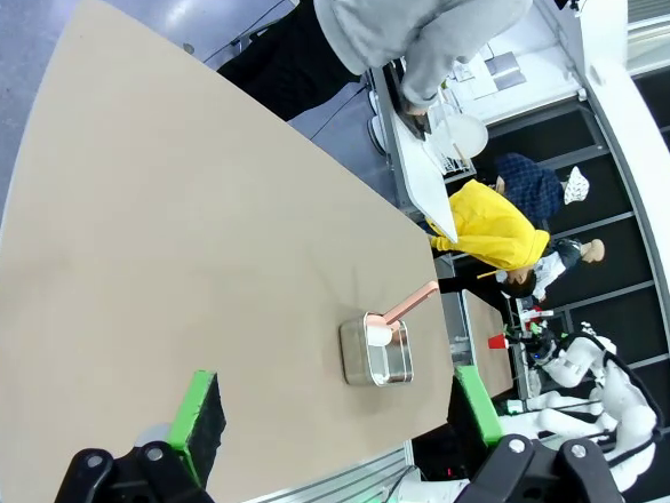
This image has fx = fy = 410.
Please tell me the depth of the table @ (173, 236) as seen from the camera. Answer in cm. Format: JSON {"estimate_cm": 43.7}
Determine the additional camera distance of the spot at (222, 48) over the spot at (389, 418). Answer in cm. Format: JSON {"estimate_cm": 127.0}
depth from camera for the spot at (627, 322)
Answer in cm. Format: JSON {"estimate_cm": 364.1}
Is the spot at (14, 69) further back in the scene than the spot at (325, 421)? Format: JSON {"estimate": true}
Depth to the spot at (612, 303), please. Answer in cm. Format: JSON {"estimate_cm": 378.0}
Depth to the spot at (320, 45), please. Answer in cm. Format: JSON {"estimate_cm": 102.3}
